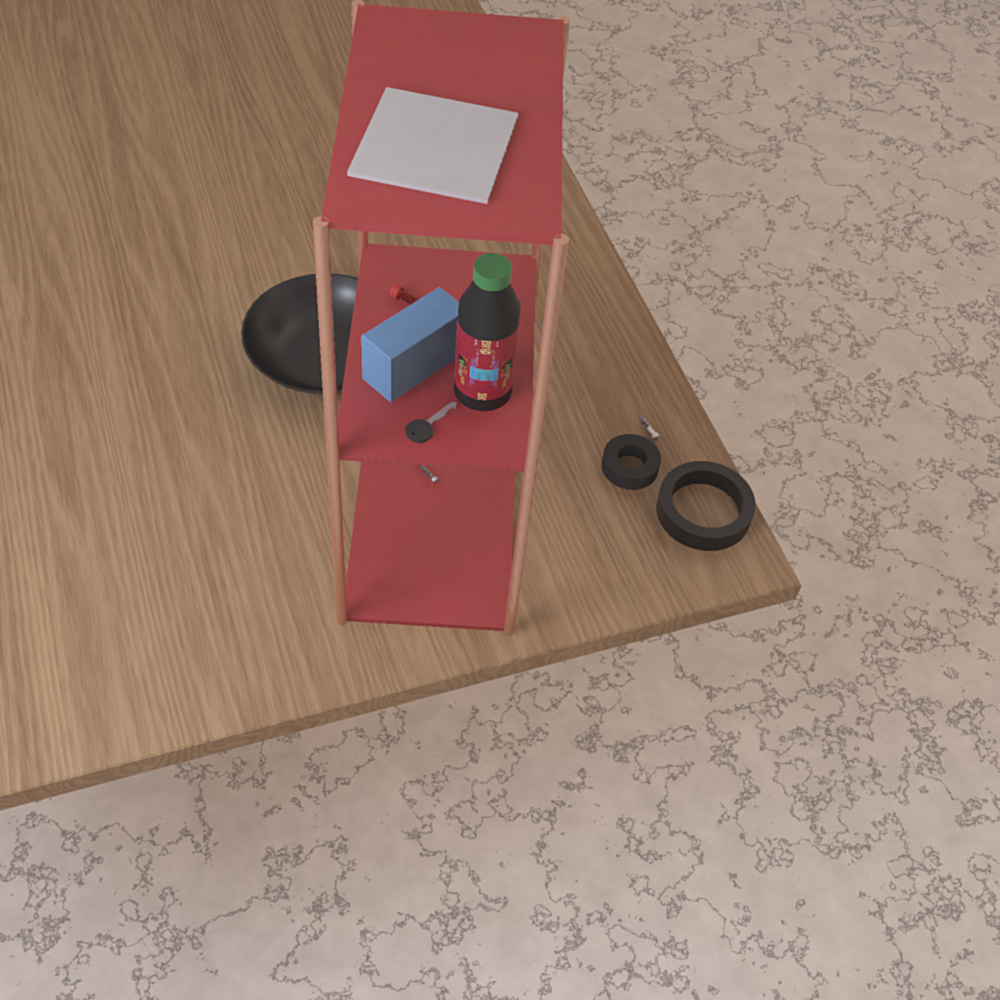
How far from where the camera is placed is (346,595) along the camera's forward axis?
53.23 inches

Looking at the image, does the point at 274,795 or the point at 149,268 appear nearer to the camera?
the point at 149,268

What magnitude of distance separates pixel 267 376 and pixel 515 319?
1.513 ft

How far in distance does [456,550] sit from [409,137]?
0.516m

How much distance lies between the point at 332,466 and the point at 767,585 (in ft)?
1.659

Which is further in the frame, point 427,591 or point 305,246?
point 305,246

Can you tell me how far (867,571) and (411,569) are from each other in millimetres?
1381

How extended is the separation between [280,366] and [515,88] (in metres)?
0.581

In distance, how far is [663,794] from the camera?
2.222 meters

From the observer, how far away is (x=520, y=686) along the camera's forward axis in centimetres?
232.6

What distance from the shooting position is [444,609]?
134.9 centimetres

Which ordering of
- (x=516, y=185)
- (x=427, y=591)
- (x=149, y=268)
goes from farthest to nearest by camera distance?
(x=149, y=268)
(x=427, y=591)
(x=516, y=185)

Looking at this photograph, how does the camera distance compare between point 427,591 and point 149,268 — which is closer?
point 427,591

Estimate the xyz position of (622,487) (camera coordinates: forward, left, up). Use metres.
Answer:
(1.463, -0.132, 0.013)

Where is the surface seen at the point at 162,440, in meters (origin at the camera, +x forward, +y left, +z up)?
(1.463, 0.364, 0.064)

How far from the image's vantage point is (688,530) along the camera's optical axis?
1.406 meters

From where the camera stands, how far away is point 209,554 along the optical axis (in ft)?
4.522

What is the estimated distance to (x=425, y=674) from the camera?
131.1 cm

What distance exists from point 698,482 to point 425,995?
974 millimetres

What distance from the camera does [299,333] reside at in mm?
1565

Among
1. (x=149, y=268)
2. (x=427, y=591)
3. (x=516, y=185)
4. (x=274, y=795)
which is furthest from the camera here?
(x=274, y=795)

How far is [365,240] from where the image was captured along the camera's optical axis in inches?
50.47

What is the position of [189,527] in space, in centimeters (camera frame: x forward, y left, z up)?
(139.7, 32.0, -2.8)
